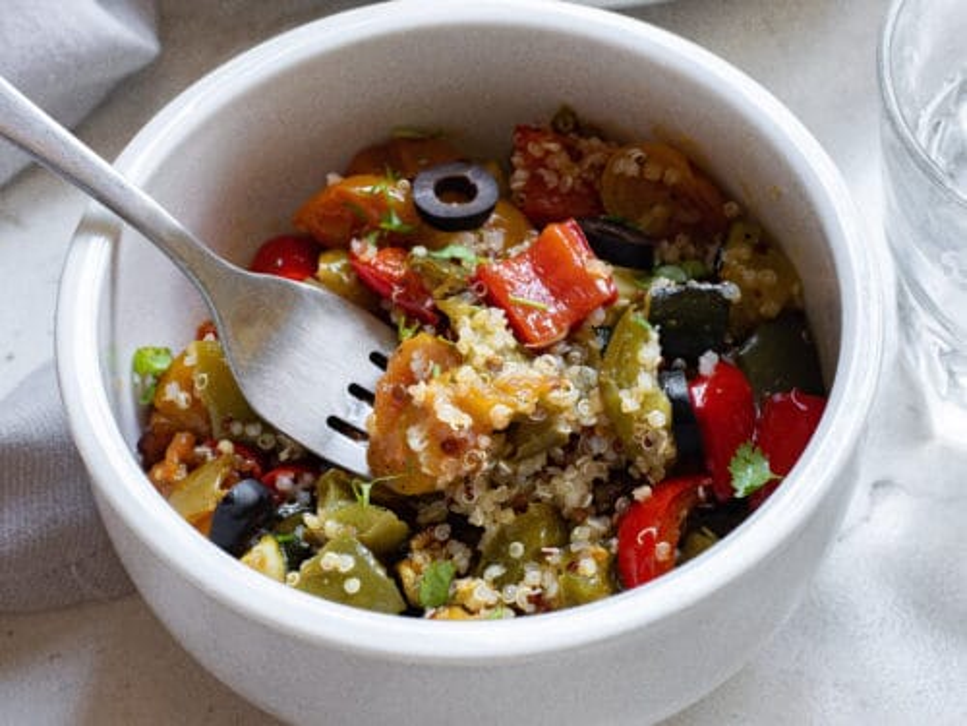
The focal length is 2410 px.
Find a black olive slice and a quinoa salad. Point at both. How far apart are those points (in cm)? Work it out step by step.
Black olive slice: pixel (681, 415), depth: about 41.3 cm
Quinoa salad: pixel (511, 382), depth: about 41.0 cm
Difference across the image: about 3.0 cm
Depth difference = 41.3 - 41.0 = 0.3 cm
Total distance = sqrt(difference across the image^2 + depth difference^2) = sqrt(3.0^2 + 0.3^2) = 3.0 cm
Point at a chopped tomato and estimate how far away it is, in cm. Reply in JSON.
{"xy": [414, 417], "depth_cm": 41.0}
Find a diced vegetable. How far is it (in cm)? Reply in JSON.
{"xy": [637, 393], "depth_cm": 41.2}
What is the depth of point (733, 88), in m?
0.43
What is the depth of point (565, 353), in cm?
42.6
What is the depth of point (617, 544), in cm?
40.7
